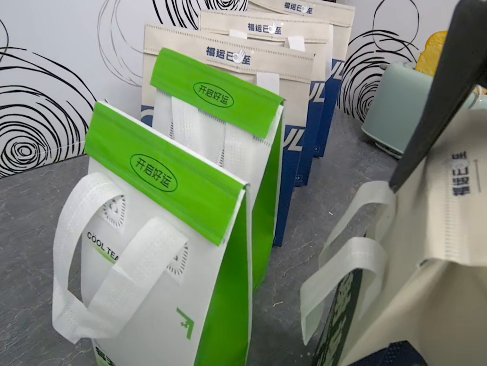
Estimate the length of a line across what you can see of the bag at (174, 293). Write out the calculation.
Physical span ~ 14.9 cm
Edges: (53, 254), (250, 318)
Span in the image = sqrt((250 - 53)**2 + (318 - 254)**2) = 207 px
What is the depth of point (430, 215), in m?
0.132
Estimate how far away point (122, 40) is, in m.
0.607
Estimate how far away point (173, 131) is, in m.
0.269
